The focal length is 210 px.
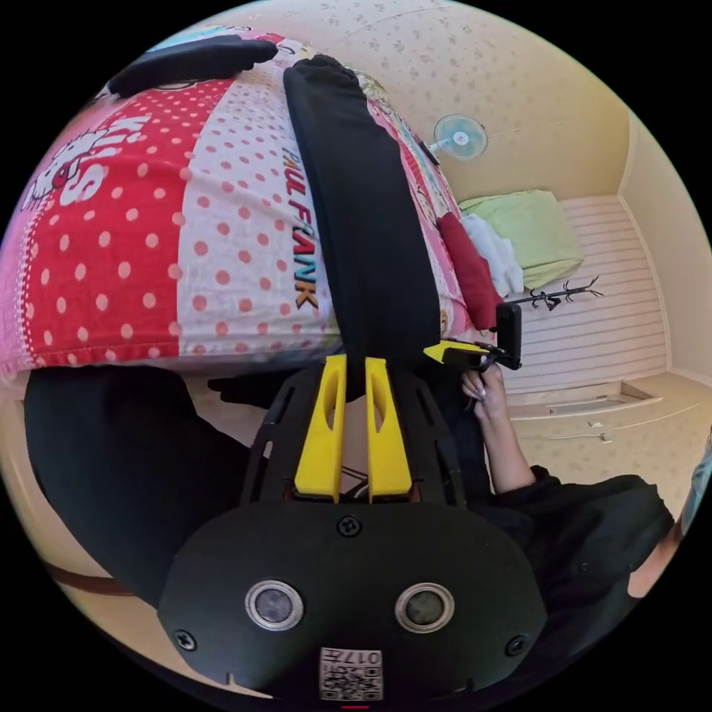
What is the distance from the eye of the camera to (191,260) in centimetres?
9.5

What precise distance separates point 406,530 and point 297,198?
236 mm

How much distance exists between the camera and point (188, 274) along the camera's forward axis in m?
0.096

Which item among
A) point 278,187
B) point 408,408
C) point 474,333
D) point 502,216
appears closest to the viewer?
point 408,408

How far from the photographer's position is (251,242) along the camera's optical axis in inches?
4.95

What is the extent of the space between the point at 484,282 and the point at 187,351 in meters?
0.693

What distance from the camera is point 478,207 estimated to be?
1.607 meters

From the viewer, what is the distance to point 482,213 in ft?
5.257

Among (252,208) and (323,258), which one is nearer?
(252,208)

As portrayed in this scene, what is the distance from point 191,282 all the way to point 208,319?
0.027 m

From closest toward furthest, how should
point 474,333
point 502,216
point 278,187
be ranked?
point 278,187
point 474,333
point 502,216

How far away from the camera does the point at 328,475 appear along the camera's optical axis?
0.211ft

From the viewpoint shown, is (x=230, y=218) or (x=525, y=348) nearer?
(x=230, y=218)

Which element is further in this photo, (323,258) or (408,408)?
(323,258)

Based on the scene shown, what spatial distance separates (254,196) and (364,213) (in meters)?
0.137

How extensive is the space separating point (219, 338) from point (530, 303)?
8.430 ft

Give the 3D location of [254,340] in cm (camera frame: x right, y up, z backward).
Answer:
(-8.1, 1.9, -14.8)

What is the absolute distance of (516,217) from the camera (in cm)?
142.3

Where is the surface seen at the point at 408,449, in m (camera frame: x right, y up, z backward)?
(0.018, -0.031, -0.074)

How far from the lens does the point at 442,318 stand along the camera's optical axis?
40.4cm

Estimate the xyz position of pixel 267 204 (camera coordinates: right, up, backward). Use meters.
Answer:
(-0.074, 0.128, -0.127)

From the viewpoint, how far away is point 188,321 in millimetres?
105

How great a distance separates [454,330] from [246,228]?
1.575 ft
